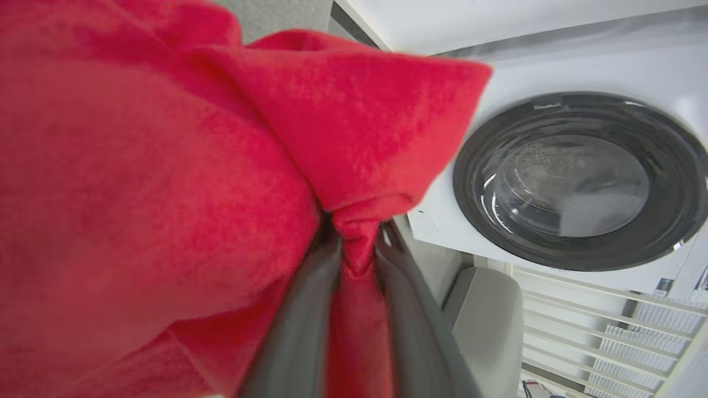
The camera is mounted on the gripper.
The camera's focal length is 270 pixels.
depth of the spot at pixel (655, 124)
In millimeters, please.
Approximately 411 mm
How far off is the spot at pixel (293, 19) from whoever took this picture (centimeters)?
Approximately 17.9 cm
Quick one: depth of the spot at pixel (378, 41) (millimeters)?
Approximately 682 mm
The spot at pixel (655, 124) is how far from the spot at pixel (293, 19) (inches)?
Approximately 22.7 in
